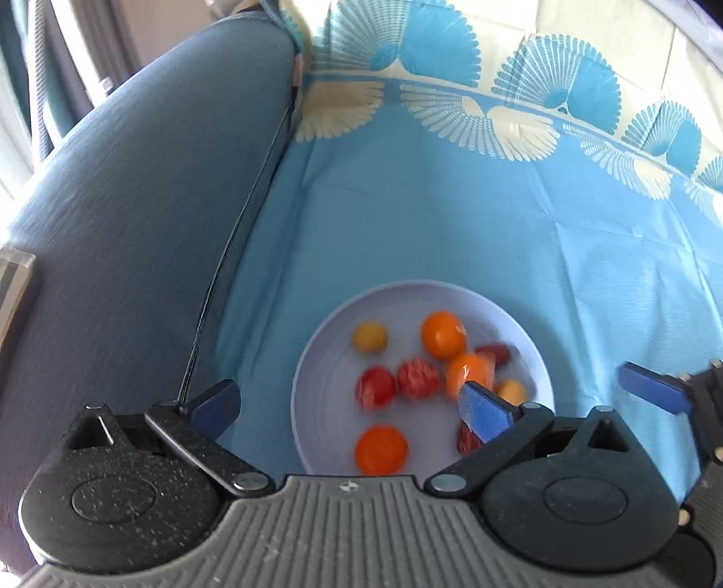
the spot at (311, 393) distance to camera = 23.4 centimeters
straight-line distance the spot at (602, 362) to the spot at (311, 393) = 27.6 centimeters
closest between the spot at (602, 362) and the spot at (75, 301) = The spot at (75, 301)
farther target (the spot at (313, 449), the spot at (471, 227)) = The spot at (471, 227)
